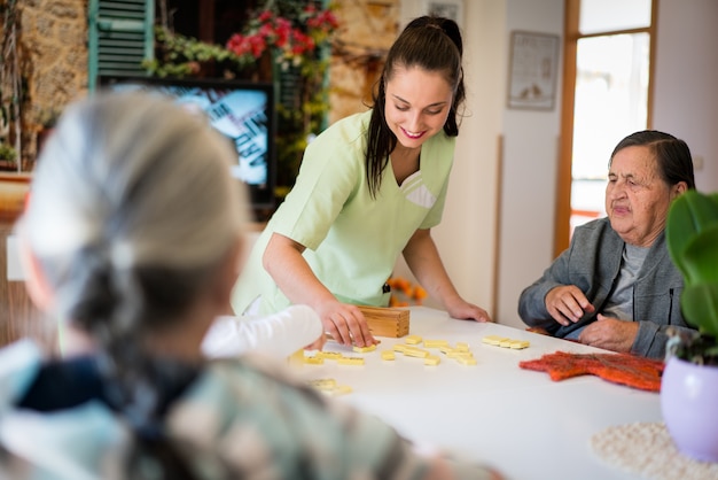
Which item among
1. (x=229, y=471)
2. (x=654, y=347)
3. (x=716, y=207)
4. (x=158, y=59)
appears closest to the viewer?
(x=229, y=471)

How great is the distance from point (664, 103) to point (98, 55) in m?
3.86

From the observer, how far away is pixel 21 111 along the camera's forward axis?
4625mm

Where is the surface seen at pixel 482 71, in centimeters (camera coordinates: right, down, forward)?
(85, -115, 562)

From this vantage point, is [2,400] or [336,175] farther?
[336,175]

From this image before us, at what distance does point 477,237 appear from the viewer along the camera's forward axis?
222 inches

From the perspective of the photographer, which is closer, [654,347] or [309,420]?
[309,420]

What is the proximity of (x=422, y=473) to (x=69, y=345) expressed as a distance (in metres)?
0.36

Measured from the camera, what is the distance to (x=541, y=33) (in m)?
5.65

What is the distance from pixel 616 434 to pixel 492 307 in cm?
446

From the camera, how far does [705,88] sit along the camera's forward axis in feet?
19.7

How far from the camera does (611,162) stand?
89.5 inches

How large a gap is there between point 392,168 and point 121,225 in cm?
154

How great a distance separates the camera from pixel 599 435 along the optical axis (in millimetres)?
1215

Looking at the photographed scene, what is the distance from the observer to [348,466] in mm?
753

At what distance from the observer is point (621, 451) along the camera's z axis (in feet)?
3.76

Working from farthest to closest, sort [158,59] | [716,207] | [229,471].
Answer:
[158,59], [716,207], [229,471]

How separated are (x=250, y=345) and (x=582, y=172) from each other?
23.6 feet

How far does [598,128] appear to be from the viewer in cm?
812

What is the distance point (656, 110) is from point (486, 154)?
1308mm

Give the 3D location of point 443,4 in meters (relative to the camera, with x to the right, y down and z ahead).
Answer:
(0.57, -1.59, 5.51)

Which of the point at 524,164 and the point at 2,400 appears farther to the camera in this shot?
the point at 524,164

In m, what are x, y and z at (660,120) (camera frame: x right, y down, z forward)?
(2.15, -0.85, 5.84)
